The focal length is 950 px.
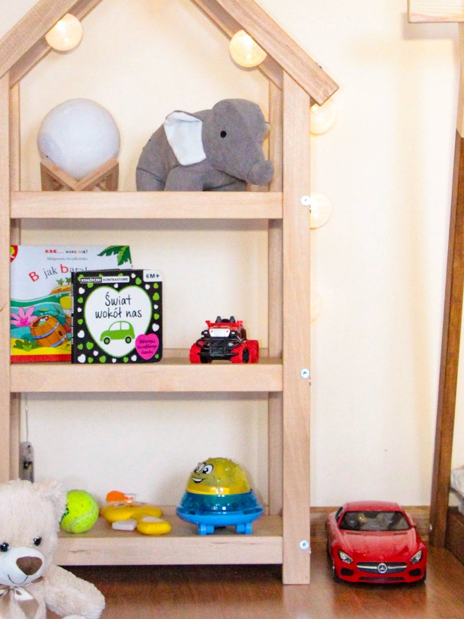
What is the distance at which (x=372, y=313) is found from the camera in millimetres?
2357

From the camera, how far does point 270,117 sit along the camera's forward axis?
2.19 m

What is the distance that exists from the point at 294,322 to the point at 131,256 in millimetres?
503

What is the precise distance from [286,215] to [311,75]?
290 millimetres

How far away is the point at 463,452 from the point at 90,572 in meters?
0.96

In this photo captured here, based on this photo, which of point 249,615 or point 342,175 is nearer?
point 249,615

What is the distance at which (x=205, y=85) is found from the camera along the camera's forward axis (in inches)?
90.1

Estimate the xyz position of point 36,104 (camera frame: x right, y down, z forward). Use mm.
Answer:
(-473, -498, 2259)

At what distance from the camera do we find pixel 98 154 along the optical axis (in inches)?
79.4

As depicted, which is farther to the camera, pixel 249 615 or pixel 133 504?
pixel 133 504

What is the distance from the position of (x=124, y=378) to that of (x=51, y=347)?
222 mm

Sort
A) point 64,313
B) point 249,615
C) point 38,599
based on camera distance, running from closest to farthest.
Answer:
point 38,599, point 249,615, point 64,313

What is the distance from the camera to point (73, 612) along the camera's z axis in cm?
152

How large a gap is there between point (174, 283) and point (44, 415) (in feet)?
1.48

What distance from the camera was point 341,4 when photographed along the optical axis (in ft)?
7.57

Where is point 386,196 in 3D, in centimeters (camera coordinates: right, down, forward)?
(38, -28, 235)

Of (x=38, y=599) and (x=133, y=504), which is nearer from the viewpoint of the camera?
(x=38, y=599)

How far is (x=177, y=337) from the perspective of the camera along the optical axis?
231 centimetres

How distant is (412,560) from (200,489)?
1.50 feet

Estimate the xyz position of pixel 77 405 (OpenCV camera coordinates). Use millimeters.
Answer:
(-377, 234, 2292)

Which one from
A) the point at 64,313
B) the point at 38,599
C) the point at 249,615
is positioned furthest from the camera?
the point at 64,313

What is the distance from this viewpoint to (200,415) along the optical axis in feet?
7.61

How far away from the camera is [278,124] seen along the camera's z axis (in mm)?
2060
